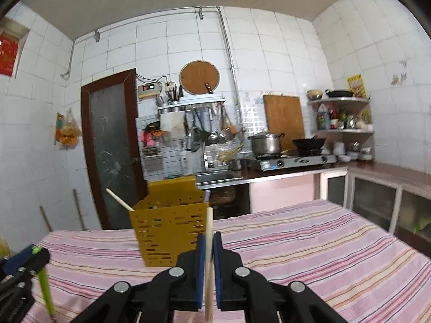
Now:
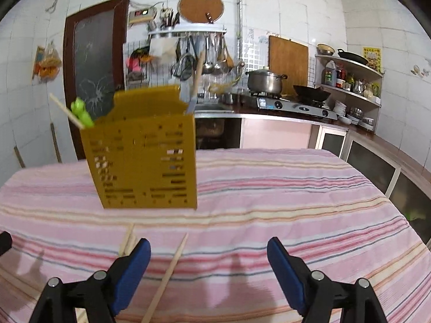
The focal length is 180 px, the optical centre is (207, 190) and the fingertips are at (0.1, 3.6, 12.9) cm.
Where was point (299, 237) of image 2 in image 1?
[289, 273]
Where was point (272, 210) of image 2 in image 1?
[270, 258]
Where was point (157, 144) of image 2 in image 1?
[185, 222]
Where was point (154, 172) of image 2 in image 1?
[184, 241]
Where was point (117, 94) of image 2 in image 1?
[151, 183]
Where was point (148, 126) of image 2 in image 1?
[178, 211]
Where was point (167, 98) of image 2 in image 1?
[188, 188]
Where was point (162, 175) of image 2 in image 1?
[190, 243]
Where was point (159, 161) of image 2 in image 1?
[188, 234]
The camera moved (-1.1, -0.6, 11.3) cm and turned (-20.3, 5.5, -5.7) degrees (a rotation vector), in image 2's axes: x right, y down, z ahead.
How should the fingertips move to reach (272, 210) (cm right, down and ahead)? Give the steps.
Same point in image 1: (270, 258)
Lens distortion: too large to triangulate
Estimated depth: about 24.3 cm
Right of the camera: about 9.3 cm
Down from the camera: about 2.9 cm
Offset = (right, down, depth) - fingertips = (9.3, 2.9, 24.3) - (0.1, 3.6, 12.9) = (9.2, -0.7, 11.4) cm
Would closing now pinch that exact spot? no
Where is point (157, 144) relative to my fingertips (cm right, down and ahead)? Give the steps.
Same point in image 1: (185, 222)
Lens distortion: too large to triangulate
Estimated depth: about 20.2 cm
Right of the camera: about -6.0 cm
Down from the camera: about -5.5 cm
Offset = (right, down, depth) - fingertips = (-6.0, -5.5, 20.2) - (0.1, 3.6, 12.9) = (-6.1, -9.1, 7.3) cm
Would closing now pinch that exact spot? no
